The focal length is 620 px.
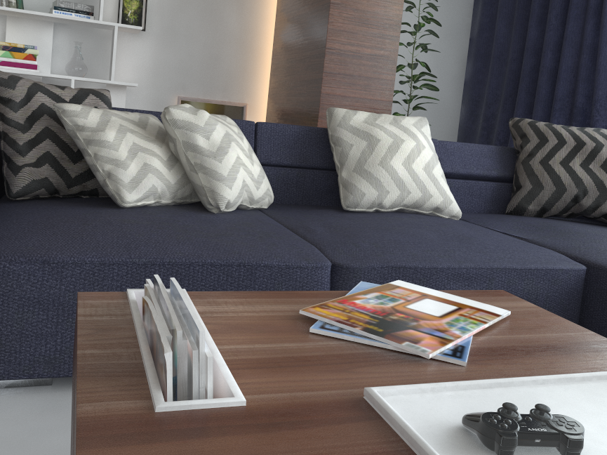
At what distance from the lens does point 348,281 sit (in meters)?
1.58

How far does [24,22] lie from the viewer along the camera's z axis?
3.85 meters

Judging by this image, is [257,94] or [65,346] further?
[257,94]

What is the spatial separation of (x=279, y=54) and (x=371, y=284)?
327 centimetres

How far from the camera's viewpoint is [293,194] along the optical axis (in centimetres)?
242

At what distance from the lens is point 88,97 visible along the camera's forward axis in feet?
6.70

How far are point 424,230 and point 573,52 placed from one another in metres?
2.50

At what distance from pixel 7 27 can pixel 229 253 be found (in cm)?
316

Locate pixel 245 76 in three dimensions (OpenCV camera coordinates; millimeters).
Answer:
(-423, -1090, 4422)

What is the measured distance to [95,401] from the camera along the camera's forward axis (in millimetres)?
644

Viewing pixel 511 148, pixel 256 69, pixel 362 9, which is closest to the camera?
pixel 511 148

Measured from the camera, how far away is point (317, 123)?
11.3 ft

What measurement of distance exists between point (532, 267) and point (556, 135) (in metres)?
1.16

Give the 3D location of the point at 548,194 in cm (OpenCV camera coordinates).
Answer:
(103, -14, 260)

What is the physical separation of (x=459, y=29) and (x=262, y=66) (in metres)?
1.63

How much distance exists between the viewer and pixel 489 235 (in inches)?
81.6

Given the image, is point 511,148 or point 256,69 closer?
point 511,148

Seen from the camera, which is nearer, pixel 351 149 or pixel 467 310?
pixel 467 310

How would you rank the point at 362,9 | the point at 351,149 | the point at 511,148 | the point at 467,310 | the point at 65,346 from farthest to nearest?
the point at 362,9 > the point at 511,148 > the point at 351,149 > the point at 65,346 > the point at 467,310

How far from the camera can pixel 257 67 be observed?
4.43 metres

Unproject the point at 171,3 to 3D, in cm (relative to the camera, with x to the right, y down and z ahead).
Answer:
(-91, -153, 415)

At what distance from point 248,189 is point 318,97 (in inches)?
60.2

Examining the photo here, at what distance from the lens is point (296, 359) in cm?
80
